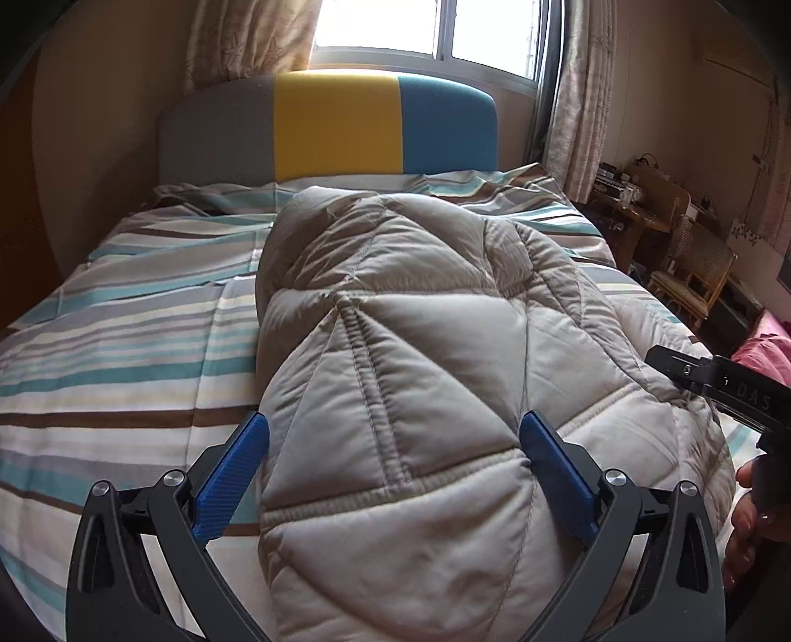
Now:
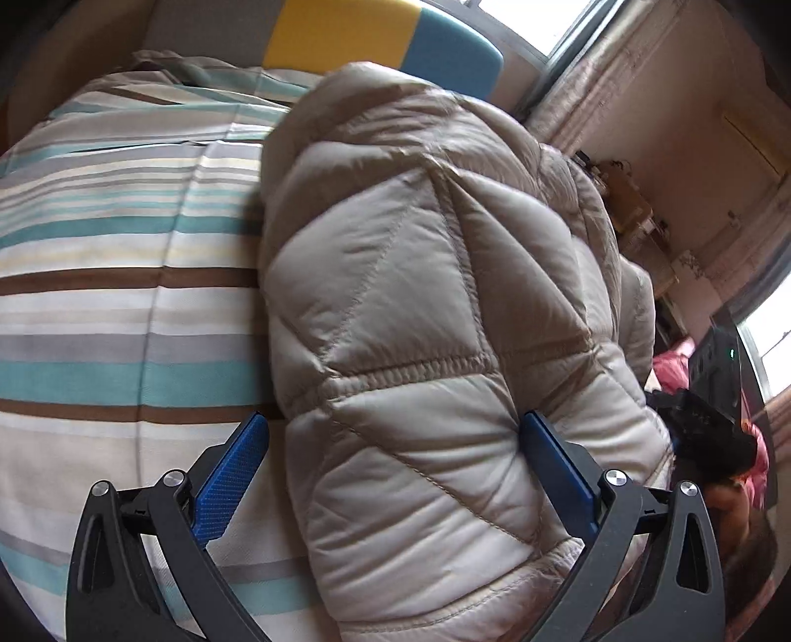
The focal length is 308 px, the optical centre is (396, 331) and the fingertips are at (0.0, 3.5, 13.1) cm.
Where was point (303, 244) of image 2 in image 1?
[266, 395]
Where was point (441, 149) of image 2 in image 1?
[355, 277]
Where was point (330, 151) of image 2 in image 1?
[283, 302]
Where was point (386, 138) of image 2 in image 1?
[317, 278]
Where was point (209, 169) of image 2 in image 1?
[226, 310]
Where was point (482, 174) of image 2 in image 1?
[401, 288]
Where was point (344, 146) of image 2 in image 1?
[292, 293]
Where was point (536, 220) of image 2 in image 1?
[456, 328]
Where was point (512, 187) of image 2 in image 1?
[439, 289]
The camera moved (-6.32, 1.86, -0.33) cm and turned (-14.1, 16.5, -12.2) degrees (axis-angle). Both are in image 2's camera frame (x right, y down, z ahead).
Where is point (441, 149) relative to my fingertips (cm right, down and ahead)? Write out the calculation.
Same point in image 1: (355, 277)
Lens distortion: large, but it has little effect on this depth
With the camera's turn undone = (355, 277) rotated by (14.1, -16.5, 12.2) degrees = (275, 166)
Parallax in x = 275 − 441 = -166 px
Pixels from centre = 275 − 396 = -121 px
Depth = (focal length × move right − pixels from centre × move ahead) ÷ parallax = (308 × (-6.32) − (-121) × (-0.33)) ÷ (-166) = (-1946.56 − 39.93) ÷ (-166) = -1986.49 ÷ (-166) = 12.0 cm
Right of the camera ≈ 2.0 cm
Down from the camera ≈ -8.2 cm
From the fingertips = (right, down, depth) − fingertips = (2.0, -8.2, 12.0) − (0.0, 3.5, 13.1) = (2.0, -11.7, -1.1) cm
Between the fingers? no
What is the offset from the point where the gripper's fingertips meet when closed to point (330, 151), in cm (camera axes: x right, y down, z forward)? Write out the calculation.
Same point in image 1: (283, 302)
Lens distortion: large, but it has little effect on this depth
With the camera's turn undone = (283, 302) rotated by (14.1, -16.5, 12.2) degrees = (174, 169)
Parallax in x = 174 − 330 = -156 px
Pixels from centre = 174 − 396 = -222 px
Depth = (focal length × move right − pixels from centre × move ahead) ÷ parallax = (308 × (-6.32) − (-222) × (-0.33)) ÷ (-156) = (-1946.56 − 73.26) ÷ (-156) = -2019.82 ÷ (-156) = 12.9 cm
Right of the camera ≈ -3.2 cm
Down from the camera ≈ -8.8 cm
From the fingertips = (right, down, depth) − fingertips = (-3.2, -8.8, 12.9) − (0.0, 3.5, 13.1) = (-3.2, -12.3, -0.2) cm
Between the fingers? no
